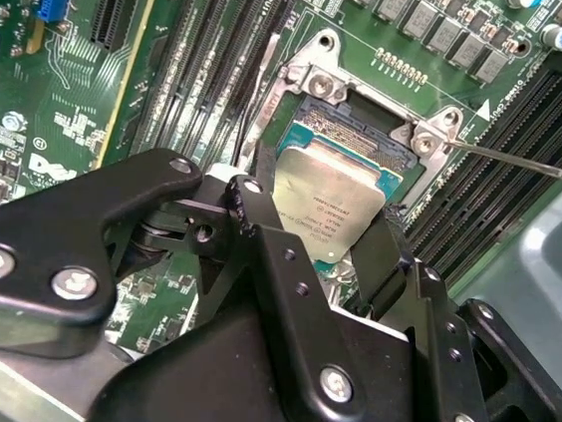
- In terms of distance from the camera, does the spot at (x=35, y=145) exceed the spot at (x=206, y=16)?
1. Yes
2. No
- 1
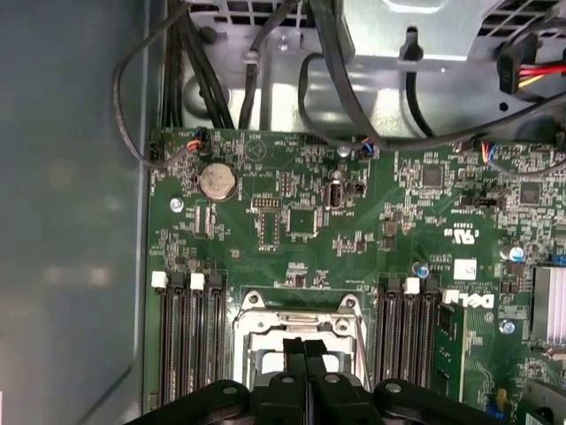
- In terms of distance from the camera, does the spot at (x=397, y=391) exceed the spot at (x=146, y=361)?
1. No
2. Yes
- 1
